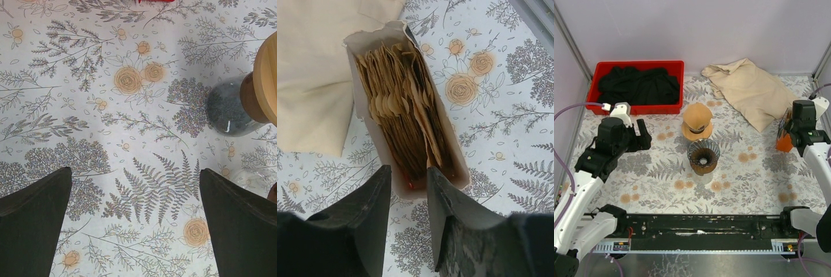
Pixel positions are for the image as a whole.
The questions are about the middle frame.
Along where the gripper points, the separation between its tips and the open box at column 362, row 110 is 5.8 cm.
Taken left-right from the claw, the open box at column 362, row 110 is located 3.6 cm left.
